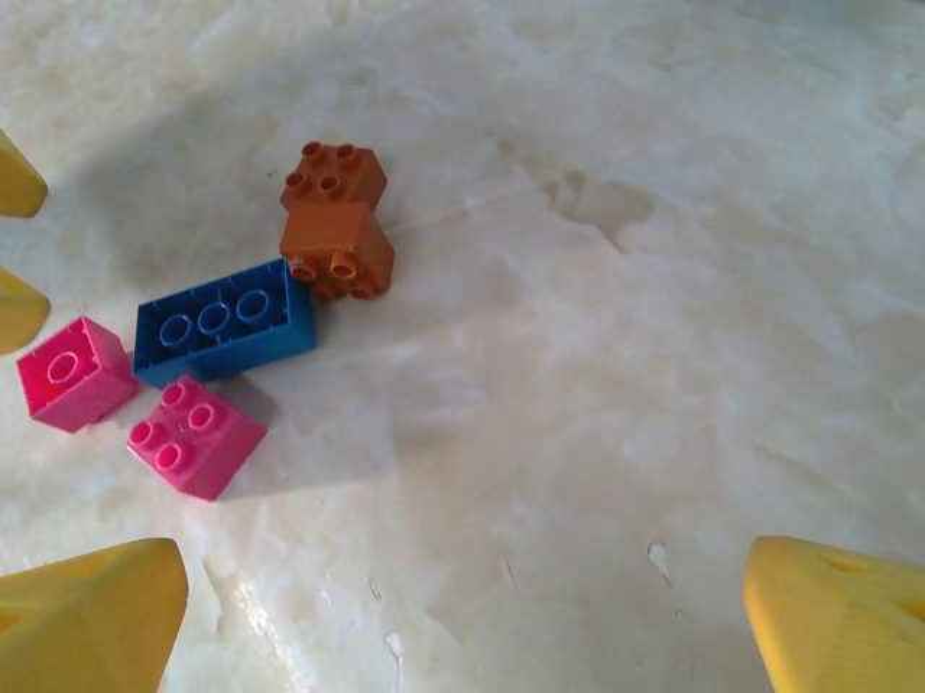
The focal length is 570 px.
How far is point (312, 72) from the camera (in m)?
0.296
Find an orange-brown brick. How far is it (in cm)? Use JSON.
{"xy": [336, 246], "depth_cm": 19.8}
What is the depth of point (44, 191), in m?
0.209
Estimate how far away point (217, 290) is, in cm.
21.8
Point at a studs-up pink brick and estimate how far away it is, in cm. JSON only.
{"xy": [194, 439], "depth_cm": 19.3}
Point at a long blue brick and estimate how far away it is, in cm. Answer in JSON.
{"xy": [242, 321], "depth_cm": 21.3}
